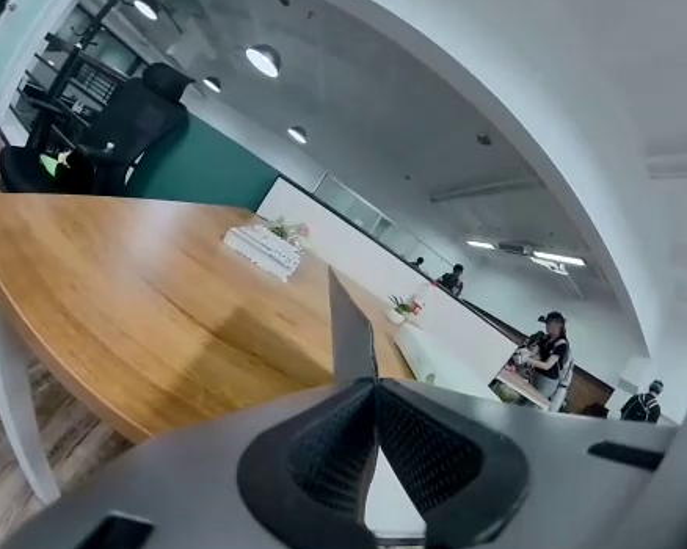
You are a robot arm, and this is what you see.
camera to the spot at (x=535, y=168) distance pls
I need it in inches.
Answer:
50.8
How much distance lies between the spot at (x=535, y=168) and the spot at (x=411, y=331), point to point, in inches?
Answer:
65.8
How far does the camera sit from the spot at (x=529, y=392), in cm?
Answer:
153.2
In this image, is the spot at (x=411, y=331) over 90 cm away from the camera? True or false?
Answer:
false
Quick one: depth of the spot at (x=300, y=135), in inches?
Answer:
186.0
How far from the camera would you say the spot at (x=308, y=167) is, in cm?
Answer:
494.3
